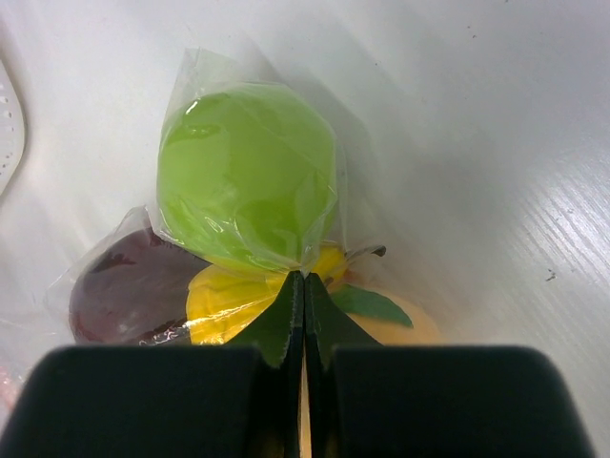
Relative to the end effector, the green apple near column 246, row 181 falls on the left.
